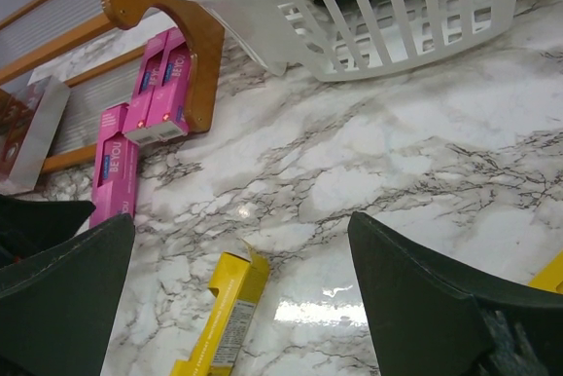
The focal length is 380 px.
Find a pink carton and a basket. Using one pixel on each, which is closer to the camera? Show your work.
Pink carton: pixel (114, 180), depth ≈ 45.5 cm
Basket: pixel (285, 14), depth ≈ 30.3 cm
Comparison: 30.3 < 45.5
Answer: basket
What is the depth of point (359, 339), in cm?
28.3
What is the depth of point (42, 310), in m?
0.086
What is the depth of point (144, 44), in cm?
63.8
